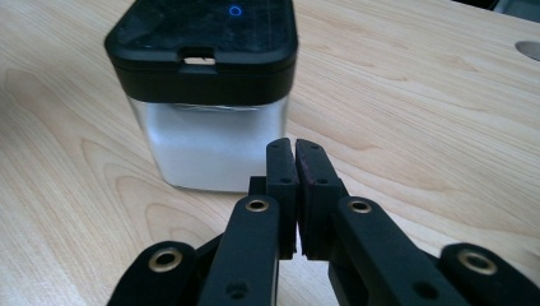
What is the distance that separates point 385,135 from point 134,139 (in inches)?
6.86

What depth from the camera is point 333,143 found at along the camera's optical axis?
7.50 inches

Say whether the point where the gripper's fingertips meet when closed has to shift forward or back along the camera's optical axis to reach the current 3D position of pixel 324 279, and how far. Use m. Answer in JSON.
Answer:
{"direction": "forward", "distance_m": 0.018}

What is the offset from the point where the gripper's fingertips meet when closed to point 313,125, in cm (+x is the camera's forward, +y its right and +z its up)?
(9.0, 2.3, 2.6)

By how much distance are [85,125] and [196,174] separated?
10.8cm

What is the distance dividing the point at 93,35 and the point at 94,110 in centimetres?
12.7

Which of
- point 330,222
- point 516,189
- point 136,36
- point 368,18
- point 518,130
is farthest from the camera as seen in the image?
point 368,18

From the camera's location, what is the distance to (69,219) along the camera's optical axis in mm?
146

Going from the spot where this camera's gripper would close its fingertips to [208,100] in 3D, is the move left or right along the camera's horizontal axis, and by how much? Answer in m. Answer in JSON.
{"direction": "left", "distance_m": 0.033}

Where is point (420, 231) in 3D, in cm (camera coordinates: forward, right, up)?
(14.9, 8.2, -4.3)

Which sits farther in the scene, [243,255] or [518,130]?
[518,130]

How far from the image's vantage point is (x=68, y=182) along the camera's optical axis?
0.16m

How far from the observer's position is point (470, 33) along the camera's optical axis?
312 mm

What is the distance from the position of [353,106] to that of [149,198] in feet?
0.53

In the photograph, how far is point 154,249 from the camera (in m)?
0.06

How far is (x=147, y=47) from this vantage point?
0.319 feet

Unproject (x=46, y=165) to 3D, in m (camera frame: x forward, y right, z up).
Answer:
(0.170, -0.138, -0.008)

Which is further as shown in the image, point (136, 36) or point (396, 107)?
point (396, 107)

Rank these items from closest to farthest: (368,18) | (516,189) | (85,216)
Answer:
(85,216)
(516,189)
(368,18)

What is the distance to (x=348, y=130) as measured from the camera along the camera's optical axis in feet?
0.65

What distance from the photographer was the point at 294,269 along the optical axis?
13.3 centimetres

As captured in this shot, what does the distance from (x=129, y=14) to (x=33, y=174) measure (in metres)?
0.12

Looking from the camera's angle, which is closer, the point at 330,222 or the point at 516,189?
the point at 330,222

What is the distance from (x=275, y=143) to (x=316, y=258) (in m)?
0.05

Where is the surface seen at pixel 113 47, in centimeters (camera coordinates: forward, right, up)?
(9.7, -5.5, 3.7)

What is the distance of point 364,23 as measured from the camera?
0.32 m

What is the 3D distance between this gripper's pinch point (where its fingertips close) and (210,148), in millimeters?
42
